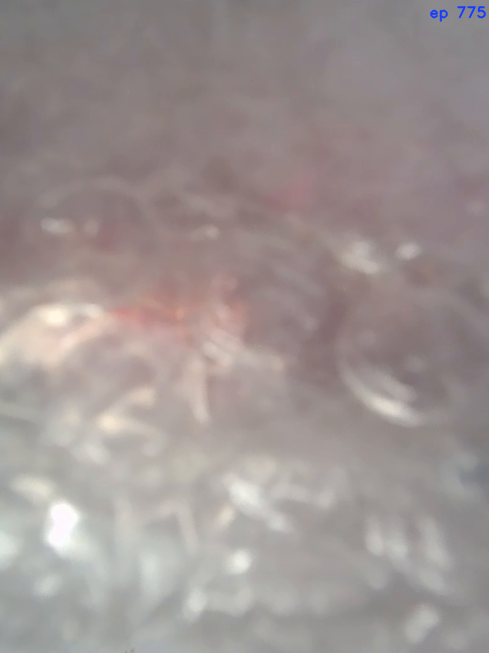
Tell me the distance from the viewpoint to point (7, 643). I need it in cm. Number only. 12.8
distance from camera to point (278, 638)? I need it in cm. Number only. 12.4
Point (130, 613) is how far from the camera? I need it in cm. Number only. 12.3
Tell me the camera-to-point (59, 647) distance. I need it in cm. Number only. 12.9
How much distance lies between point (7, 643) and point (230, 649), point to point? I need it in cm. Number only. 5.9
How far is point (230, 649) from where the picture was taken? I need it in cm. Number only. 12.7
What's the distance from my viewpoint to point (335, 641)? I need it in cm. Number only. 12.4
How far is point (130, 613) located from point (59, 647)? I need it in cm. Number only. 2.5
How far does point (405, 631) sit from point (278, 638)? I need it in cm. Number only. 3.1
